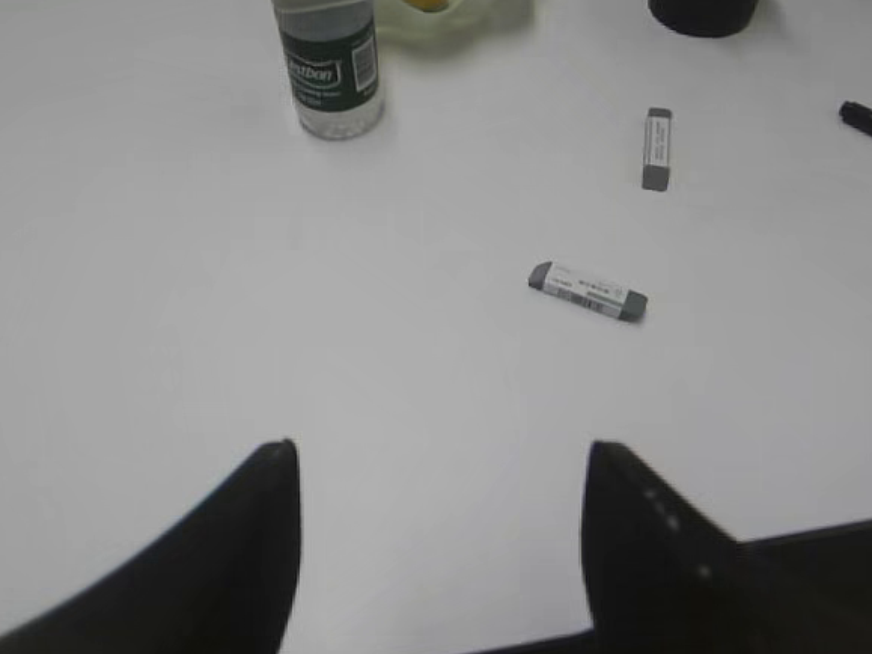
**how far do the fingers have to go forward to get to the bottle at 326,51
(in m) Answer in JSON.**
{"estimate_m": 0.358}

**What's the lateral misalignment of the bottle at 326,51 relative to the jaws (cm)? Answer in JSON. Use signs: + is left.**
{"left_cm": 6.2}

